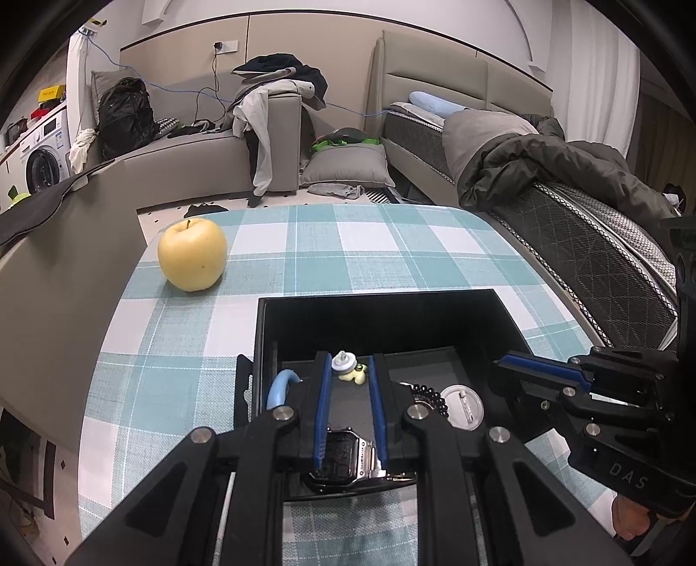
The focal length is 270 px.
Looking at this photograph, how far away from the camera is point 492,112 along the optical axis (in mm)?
732

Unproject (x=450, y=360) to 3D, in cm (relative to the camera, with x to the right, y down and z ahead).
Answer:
(9.3, 5.7, 22.5)

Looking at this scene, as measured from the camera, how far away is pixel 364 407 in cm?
18.8

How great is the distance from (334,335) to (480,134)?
84.1 cm

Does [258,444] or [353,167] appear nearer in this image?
[258,444]

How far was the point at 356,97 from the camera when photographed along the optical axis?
144.3 cm

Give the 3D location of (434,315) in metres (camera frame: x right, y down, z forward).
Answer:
(0.066, 0.014, 0.196)

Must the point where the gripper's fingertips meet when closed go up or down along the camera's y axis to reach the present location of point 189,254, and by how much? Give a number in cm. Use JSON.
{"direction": "up", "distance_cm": 7.4}

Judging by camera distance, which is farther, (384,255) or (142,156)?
(142,156)

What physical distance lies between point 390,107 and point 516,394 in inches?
70.11

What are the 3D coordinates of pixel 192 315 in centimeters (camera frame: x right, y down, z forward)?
(-15.3, 1.9, 23.4)

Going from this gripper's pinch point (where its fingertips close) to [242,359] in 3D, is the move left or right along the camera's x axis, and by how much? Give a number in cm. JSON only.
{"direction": "left", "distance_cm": 5.9}

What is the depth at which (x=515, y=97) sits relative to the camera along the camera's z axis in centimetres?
138.8

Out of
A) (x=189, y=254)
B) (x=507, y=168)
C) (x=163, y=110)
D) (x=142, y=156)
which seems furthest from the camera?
(x=163, y=110)

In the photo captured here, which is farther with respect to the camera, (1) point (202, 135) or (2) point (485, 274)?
(1) point (202, 135)

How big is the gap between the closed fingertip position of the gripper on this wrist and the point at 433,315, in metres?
0.095

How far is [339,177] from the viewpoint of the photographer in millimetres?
1258

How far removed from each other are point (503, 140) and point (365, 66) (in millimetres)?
1320

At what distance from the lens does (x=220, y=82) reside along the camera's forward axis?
1.064 m

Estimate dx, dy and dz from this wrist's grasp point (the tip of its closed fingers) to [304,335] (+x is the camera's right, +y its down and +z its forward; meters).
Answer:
(-0.030, -0.008, 0.057)

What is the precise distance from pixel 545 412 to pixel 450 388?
10.9 cm

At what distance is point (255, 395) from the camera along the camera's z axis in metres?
0.116

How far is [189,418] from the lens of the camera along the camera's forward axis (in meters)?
0.162

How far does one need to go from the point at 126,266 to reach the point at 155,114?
1565mm

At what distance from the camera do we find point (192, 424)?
15.9 cm

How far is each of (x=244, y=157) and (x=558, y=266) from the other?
1243 mm

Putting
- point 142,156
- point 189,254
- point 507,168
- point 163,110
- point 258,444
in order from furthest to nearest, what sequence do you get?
point 163,110, point 142,156, point 507,168, point 189,254, point 258,444
